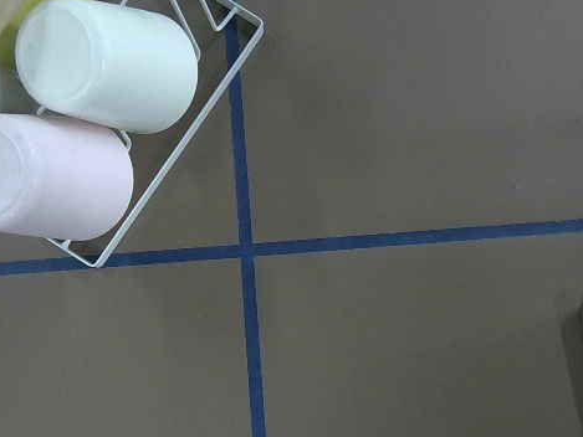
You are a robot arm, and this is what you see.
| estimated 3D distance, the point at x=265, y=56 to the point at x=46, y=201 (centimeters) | 23.3 |
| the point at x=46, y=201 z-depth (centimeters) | 28.3 |
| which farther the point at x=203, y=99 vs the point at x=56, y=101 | point at x=203, y=99 |
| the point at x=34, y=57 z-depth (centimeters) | 29.2 |
